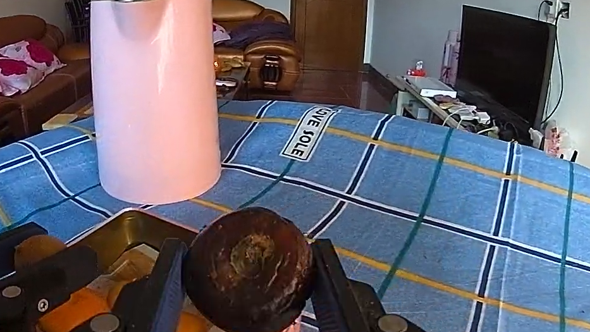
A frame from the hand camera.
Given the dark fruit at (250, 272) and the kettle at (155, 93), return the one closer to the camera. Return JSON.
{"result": "dark fruit"}
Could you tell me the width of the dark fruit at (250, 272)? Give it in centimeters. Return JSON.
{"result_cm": 3.6}
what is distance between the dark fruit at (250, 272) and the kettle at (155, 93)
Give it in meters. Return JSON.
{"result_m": 0.271}
